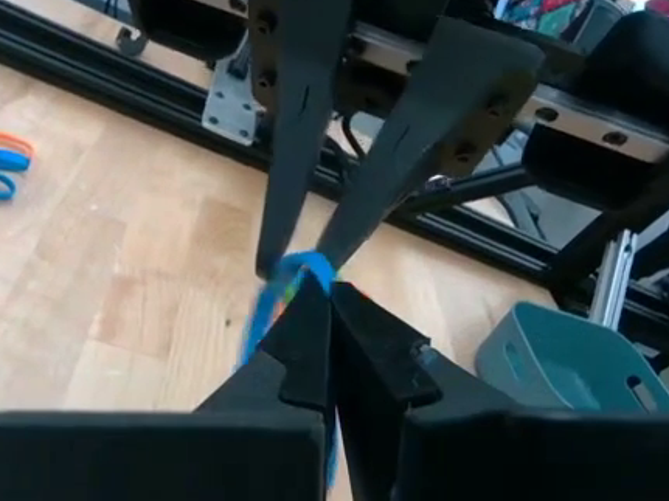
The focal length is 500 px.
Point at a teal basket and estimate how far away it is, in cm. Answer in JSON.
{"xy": [558, 360], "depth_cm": 46.2}
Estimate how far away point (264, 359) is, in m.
0.070
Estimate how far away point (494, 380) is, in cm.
39.4
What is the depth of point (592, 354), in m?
0.455
